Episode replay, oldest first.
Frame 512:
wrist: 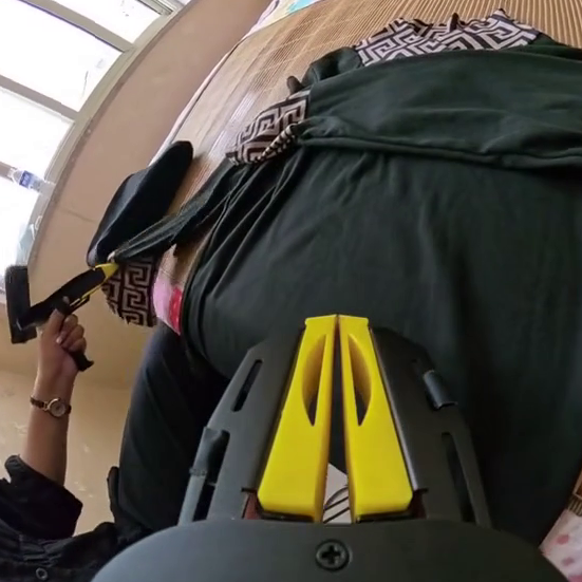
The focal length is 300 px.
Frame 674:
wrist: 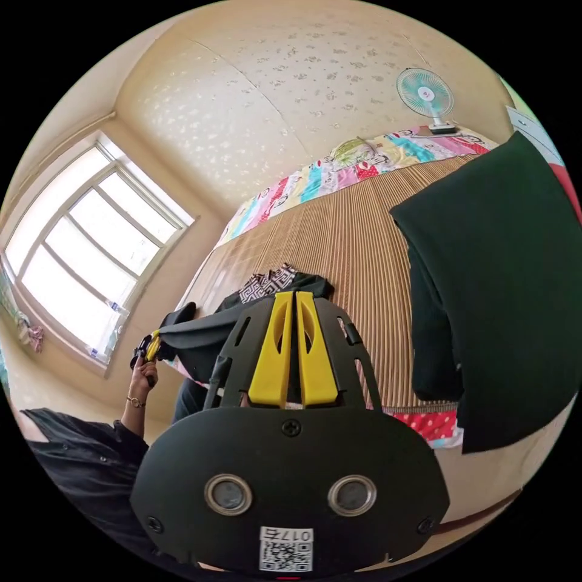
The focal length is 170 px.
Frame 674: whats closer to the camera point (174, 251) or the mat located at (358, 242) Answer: mat located at (358, 242)
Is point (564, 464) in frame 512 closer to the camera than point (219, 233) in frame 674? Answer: yes
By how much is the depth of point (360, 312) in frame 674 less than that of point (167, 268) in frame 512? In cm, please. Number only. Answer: 16.8
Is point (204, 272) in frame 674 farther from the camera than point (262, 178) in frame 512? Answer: yes
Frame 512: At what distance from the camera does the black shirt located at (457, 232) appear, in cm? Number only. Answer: 19.4
